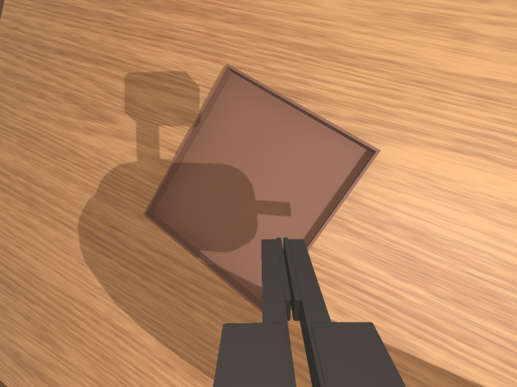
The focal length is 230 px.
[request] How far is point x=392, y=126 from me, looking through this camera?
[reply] I'd estimate 7.4 inches.
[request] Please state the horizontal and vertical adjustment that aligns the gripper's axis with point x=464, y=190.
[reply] 5.7 inches to the right and 0.0 inches up, roughly.
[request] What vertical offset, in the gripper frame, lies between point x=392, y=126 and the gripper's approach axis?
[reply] Around 1.7 inches up, I think.
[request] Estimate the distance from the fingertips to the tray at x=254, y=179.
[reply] About 4.5 inches.
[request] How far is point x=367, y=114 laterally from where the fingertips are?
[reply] That's 3.1 inches to the right.
